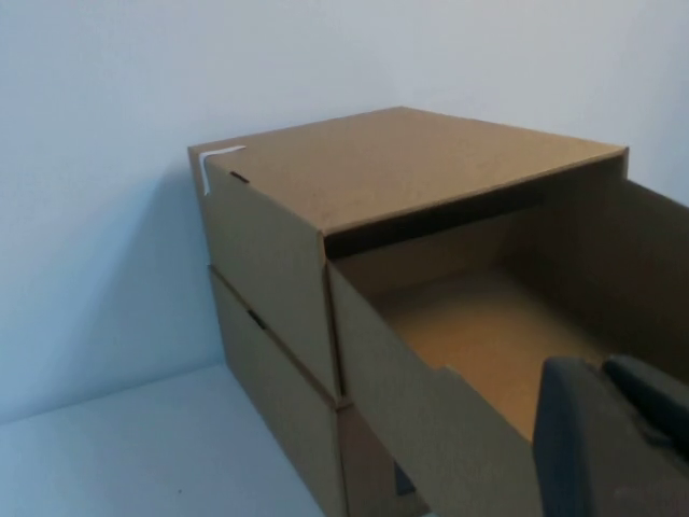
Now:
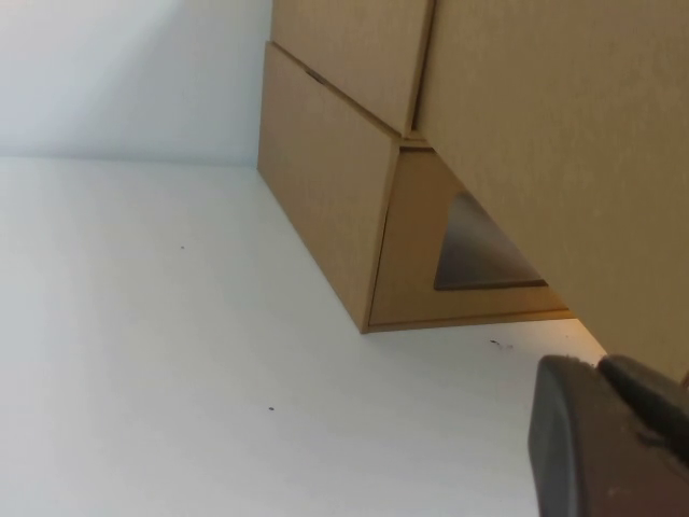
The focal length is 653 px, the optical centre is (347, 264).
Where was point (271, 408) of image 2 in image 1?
out of view
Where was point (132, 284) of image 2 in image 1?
out of view
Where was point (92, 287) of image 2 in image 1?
out of view
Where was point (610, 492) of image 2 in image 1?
on the gripper
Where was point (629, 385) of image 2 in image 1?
on the gripper
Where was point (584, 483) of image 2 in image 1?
on the gripper
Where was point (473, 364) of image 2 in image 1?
out of view
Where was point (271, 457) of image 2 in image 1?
out of view
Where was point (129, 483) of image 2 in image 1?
out of view
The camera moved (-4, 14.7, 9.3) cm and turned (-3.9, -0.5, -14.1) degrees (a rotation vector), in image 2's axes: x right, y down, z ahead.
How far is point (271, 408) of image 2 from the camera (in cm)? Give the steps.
Same point in image 1: out of view, so can't triangulate
Estimated depth ~ 34.7 cm
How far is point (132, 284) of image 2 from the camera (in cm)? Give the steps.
Same point in image 1: out of view, so can't triangulate
Estimated depth ~ 44.3 cm
